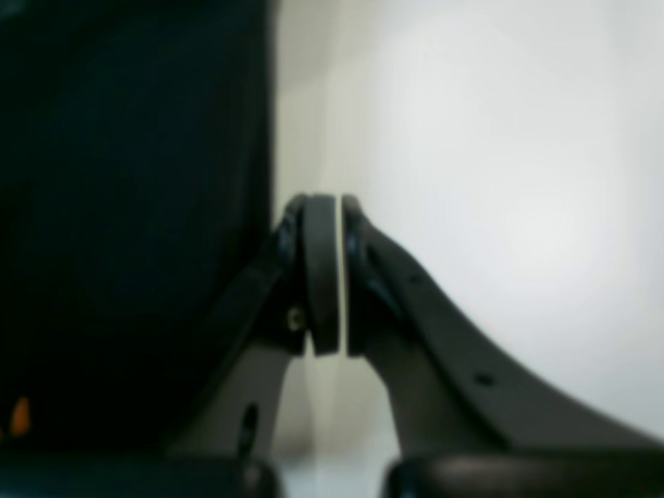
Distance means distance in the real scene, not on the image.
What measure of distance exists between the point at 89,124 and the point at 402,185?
0.427 feet

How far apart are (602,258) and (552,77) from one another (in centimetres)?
8.5

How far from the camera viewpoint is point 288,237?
96mm

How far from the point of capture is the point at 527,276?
0.16m

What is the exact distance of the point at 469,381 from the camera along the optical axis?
0.187ft

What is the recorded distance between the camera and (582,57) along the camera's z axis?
0.17 metres

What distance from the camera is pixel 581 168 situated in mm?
167

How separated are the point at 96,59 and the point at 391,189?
0.428 feet

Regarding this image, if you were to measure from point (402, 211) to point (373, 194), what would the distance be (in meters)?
0.01

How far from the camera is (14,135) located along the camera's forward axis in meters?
0.15

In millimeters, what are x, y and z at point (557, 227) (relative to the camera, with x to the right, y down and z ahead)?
(98, -9, 164)

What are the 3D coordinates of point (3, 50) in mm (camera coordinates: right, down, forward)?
(-130, -79, 150)

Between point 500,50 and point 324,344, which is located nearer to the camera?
point 324,344

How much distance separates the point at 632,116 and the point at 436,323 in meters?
0.17

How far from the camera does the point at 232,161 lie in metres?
0.15

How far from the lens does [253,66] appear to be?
156 millimetres

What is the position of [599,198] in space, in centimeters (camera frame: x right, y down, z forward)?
(11.9, -2.2, 16.6)

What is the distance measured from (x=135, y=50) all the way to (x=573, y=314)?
212 millimetres

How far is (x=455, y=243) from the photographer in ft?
0.53

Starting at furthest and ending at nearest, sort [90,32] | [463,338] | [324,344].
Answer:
[90,32]
[324,344]
[463,338]

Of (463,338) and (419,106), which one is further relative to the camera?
(419,106)

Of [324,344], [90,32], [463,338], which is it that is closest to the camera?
[463,338]

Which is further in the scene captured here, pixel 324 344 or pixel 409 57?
pixel 409 57
